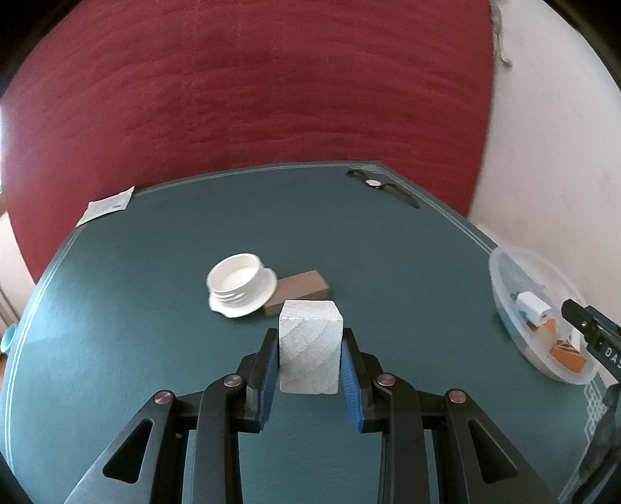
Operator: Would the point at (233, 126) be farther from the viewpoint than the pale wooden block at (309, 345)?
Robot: Yes
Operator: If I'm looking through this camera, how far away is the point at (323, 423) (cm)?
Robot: It's roughly 13.5 cm from the lens.
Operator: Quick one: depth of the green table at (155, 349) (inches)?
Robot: I'd say 6.5 in.
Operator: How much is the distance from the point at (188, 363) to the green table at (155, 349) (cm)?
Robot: Around 3.7 cm.
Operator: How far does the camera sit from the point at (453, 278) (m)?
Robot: 0.251 m, roughly.
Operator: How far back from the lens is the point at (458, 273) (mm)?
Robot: Its depth is about 259 mm.
